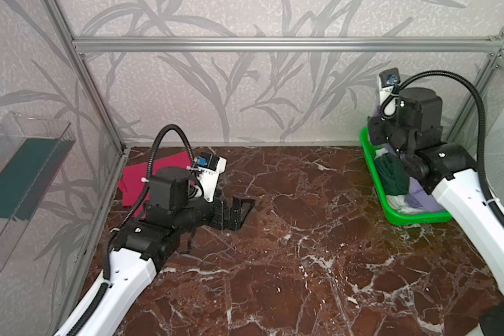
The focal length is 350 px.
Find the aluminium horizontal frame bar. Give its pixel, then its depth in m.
(463, 43), 0.970 m
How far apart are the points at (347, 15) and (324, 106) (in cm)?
31.3
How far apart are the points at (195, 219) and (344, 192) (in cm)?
61.2
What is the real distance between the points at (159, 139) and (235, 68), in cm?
55.9
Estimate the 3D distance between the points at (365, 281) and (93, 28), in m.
1.012
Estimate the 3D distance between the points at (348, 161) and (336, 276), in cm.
43.3
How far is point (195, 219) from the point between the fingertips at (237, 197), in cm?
14.7
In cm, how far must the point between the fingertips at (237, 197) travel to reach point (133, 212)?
24.2
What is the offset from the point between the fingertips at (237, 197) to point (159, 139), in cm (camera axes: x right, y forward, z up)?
-11.3, -19.2, 11.0
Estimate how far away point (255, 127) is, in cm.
123.2
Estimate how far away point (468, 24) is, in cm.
95.2
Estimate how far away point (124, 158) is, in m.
1.241
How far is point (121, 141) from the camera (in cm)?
125.5
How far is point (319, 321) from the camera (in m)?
0.852
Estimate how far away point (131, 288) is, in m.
0.492
